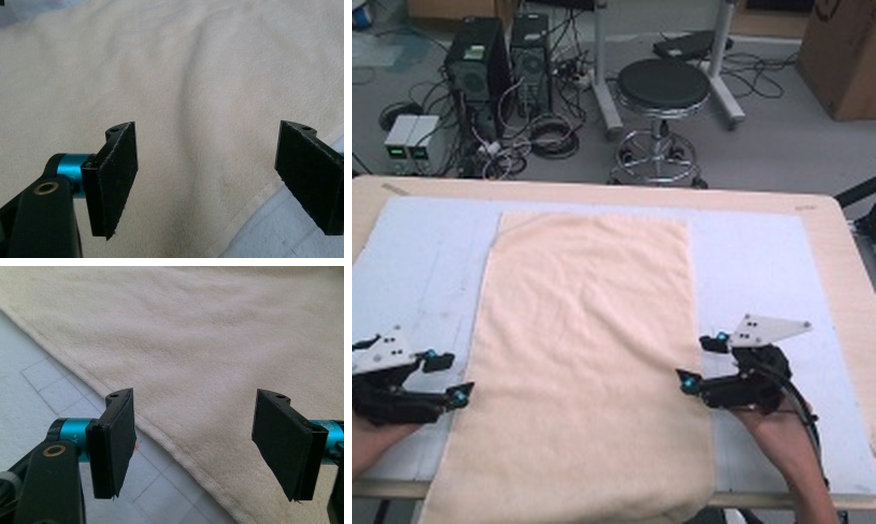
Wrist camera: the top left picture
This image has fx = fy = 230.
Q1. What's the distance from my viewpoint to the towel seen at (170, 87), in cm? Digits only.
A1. 19.7

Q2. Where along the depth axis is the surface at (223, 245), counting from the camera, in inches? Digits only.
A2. 4.9

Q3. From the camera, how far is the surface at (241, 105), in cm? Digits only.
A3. 17.8

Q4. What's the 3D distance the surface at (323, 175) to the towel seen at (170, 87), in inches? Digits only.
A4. 5.6

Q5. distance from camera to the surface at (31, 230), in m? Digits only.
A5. 0.050

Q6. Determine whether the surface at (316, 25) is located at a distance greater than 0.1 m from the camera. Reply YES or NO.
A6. YES

